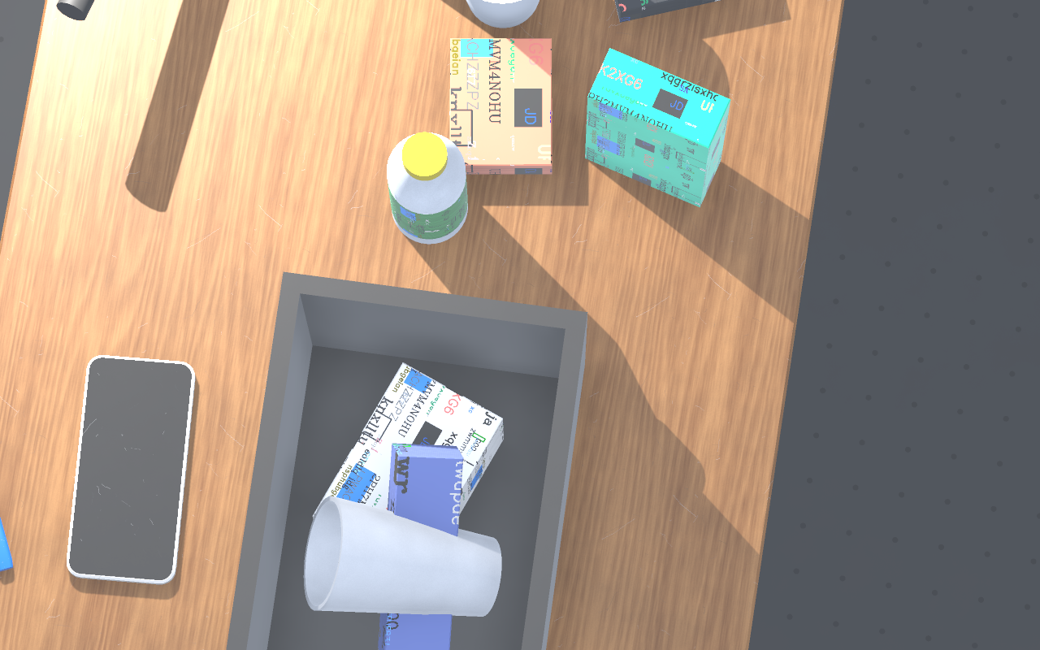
The camera is separated from the box @ x=502, y=104 by 10.2 feet.
Going straight from the box @ x=502, y=104 to the phone @ x=131, y=470 covers 1.2 feet.
From the viewpoint of this photo, the cup @ x=396, y=564 is 9.5 feet away.
The phone @ x=131, y=470 appears at a camera distance of 10.1 feet.
